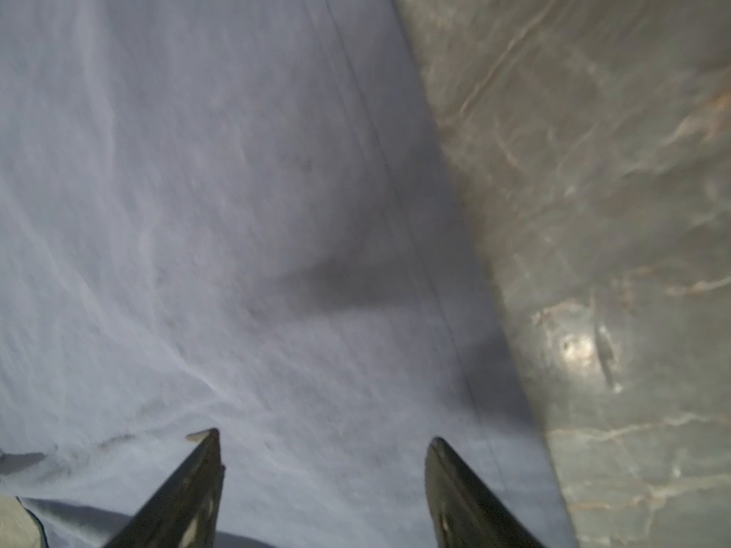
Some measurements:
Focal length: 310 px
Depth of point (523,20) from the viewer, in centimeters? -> I'd estimate 8.8 cm.
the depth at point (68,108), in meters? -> It's roughly 0.131 m from the lens.
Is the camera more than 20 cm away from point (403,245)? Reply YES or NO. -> NO.
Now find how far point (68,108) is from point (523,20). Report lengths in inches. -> About 7.5 in.
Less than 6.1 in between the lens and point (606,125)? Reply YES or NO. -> YES.
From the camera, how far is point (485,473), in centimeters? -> It's roughly 12.6 cm from the lens.
